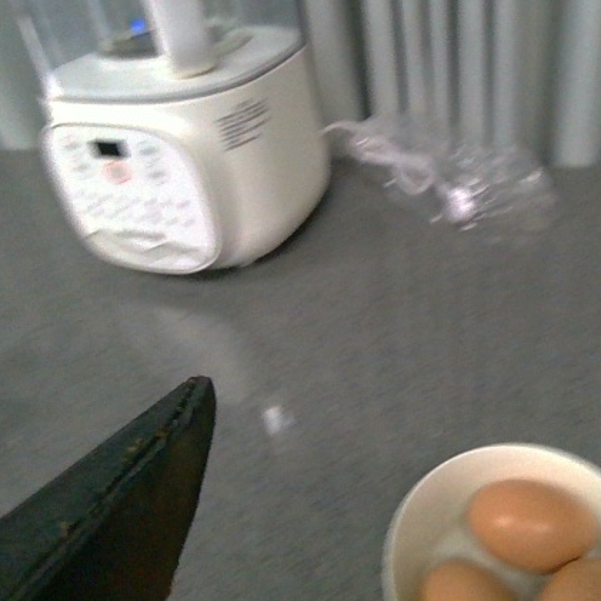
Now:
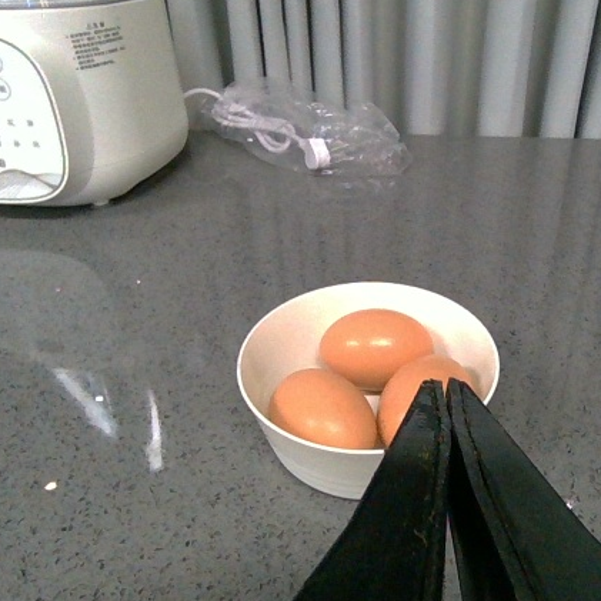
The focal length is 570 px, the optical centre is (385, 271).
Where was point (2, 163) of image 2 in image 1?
[160, 237]
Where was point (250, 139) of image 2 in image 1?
[388, 182]
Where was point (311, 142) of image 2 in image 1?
[453, 195]
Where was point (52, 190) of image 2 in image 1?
[202, 263]
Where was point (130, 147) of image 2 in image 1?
[273, 214]
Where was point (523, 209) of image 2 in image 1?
out of view
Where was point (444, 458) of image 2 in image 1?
on the gripper
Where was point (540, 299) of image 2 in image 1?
out of view
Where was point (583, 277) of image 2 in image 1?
out of view
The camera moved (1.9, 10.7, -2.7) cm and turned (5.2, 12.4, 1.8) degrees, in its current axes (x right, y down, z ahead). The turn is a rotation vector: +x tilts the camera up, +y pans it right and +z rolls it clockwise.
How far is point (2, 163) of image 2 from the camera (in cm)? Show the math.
Same point in image 1: (160, 237)
Lens distortion: small
With the camera's turn undone = (160, 237) rotated by (-5.2, -12.4, -1.8) degrees = (1, 298)
Shift in y = 298 - 163 = 135 px
Pixels from centre = 298 - 271 = 27 px
Depth = (focal length * move down - pixels from centre * move ahead) / shift = (570 * 10.7 - 27 * (-2.7)) / 135 = (6099 - (-72.9)) / 135 = 6171.9 / 135 = 45.7 cm
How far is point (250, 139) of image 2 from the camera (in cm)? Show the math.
Same point in image 1: (388, 182)
Lens distortion: small
With the camera's turn undone = (388, 182) rotated by (-5.2, -12.4, -1.8) degrees = (261, 235)
Shift in y = 235 - 139 = 96 px
Pixels from centre = 235 - 271 = -36 px
Depth = (focal length * move down - pixels from centre * move ahead) / shift = (570 * 10.7 - (-36) * (-2.7)) / 96 = (6099 - 97.2) / 96 = 6001.8 / 96 = 62.5 cm
